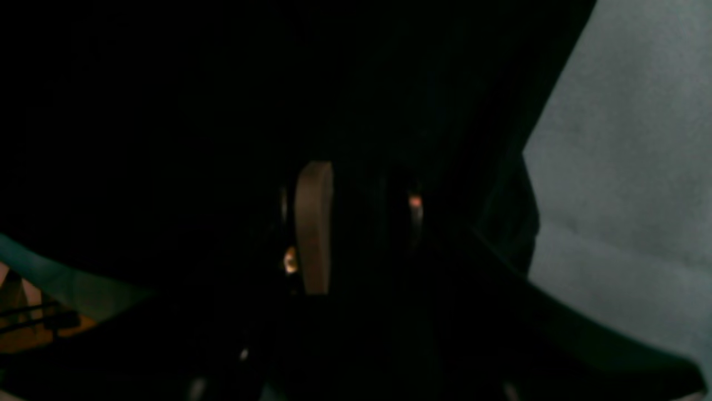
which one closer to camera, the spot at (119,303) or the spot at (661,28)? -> the spot at (661,28)
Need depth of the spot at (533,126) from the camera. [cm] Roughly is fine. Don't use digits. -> seventeen centimetres
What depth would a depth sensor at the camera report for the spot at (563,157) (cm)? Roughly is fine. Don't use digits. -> seventeen centimetres
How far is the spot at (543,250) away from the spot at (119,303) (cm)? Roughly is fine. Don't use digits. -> twenty-nine centimetres
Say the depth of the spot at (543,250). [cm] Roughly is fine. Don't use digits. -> seventeen centimetres
